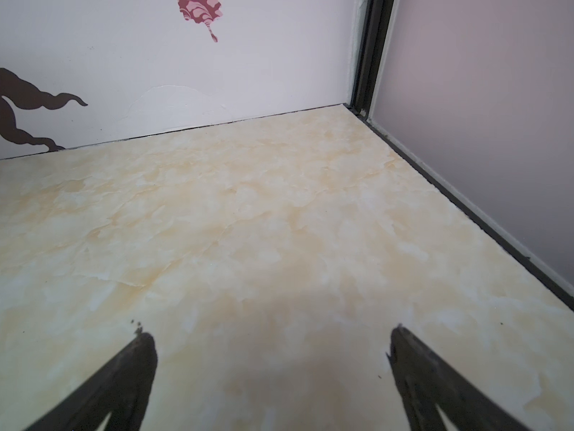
How far is the point at x=253, y=127 from where the picture was taken?
[A] 39.0 centimetres
[B] 67.2 centimetres
[C] 22.6 centimetres
[D] 13.1 centimetres
[A]
Compared with the point at x=105, y=63, is the point at x=227, y=416 farther from the camera?
[A] No
[B] Yes
[A]
What's the camera depth reading for the point at x=221, y=84?
[A] 75.2 centimetres
[B] 40.6 centimetres
[C] 22.0 centimetres
[D] 139.0 centimetres
[B]
I'd like to know the distance between the point at x=227, y=416 and the point at x=253, y=127.
[A] 34.7 centimetres
[B] 19.3 centimetres
[A]
From the camera, how far is the point at x=233, y=211?
[A] 15.7 centimetres
[B] 26.1 centimetres
[B]
what depth is the point at x=22, y=369 at
[A] 16.1 centimetres
[B] 9.3 centimetres
[A]
